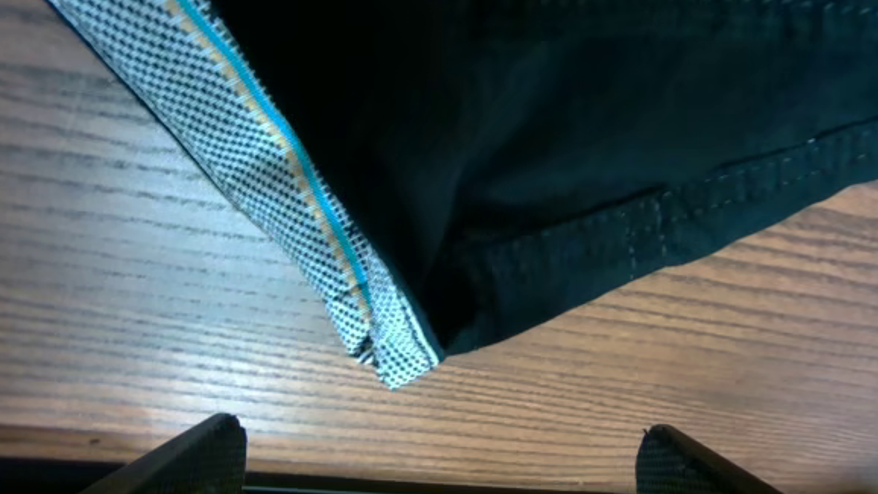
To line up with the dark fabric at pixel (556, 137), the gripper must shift right.
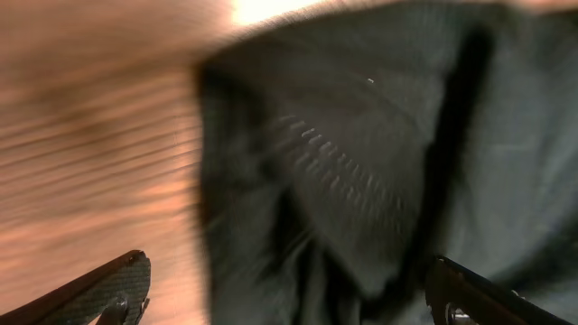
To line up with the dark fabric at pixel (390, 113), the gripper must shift right.
